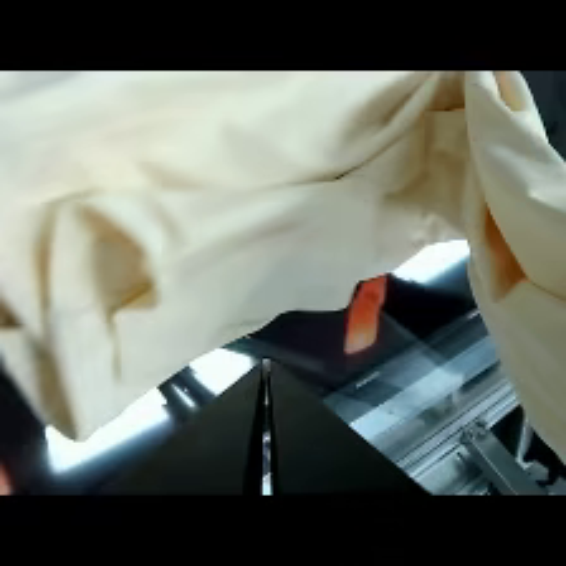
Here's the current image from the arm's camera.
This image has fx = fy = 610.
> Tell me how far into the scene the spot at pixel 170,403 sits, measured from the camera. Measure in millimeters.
That's 379 mm.
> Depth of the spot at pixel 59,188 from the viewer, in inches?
Around 11.0 in.
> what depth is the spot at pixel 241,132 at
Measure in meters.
Approximately 0.314 m.
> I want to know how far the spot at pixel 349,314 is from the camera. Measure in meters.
That's 0.458 m.
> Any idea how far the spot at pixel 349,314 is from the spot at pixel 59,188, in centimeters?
24.7 cm
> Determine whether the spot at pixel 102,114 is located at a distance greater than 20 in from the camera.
No
